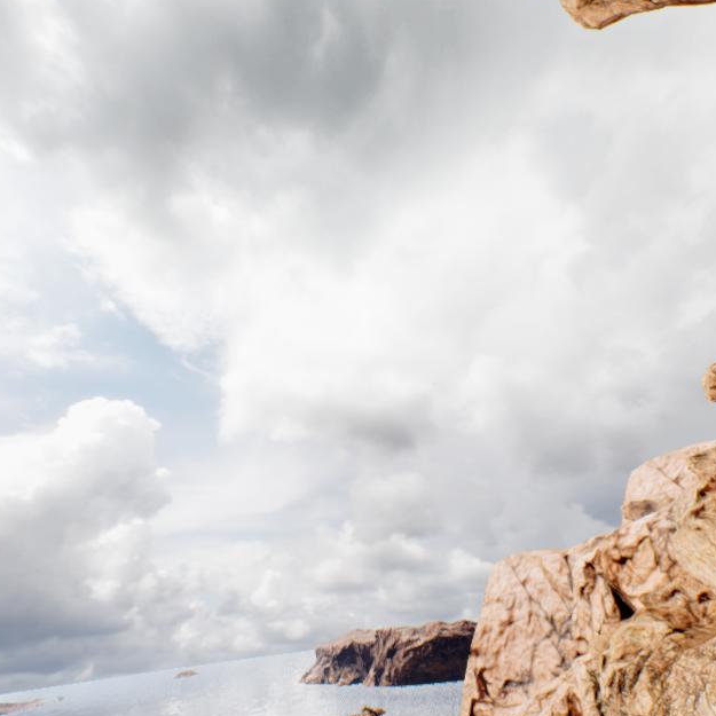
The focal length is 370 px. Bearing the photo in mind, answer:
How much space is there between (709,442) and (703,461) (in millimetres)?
45654

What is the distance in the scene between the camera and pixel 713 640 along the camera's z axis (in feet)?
113

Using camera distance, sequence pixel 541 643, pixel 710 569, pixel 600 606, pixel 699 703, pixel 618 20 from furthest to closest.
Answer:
pixel 541 643, pixel 600 606, pixel 710 569, pixel 699 703, pixel 618 20

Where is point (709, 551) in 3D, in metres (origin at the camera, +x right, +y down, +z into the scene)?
(33.62, 18.51, 35.45)

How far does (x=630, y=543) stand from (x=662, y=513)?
6.60 metres

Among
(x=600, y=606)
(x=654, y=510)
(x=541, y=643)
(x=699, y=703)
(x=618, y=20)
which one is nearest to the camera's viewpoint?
(x=618, y=20)

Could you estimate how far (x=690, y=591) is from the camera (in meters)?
41.4

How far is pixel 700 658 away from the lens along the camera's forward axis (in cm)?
3373

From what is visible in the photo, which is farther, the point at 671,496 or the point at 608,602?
the point at 671,496

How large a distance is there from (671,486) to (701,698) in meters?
51.0

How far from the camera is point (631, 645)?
3918 cm

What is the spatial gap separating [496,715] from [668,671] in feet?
158

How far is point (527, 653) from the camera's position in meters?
74.0

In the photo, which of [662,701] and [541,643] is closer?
[662,701]

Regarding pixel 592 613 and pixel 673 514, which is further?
pixel 592 613

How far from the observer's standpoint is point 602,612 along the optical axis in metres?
56.3

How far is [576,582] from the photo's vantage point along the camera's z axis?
210 feet

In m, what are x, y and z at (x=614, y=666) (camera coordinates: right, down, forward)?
(26.46, 31.81, 38.31)

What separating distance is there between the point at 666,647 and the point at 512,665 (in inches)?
1995

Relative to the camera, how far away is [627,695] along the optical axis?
3622 cm

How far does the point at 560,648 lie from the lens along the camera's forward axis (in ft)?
231

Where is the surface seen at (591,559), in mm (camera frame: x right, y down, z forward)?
(41077, 35459, 65113)

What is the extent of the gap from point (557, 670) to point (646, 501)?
117 ft
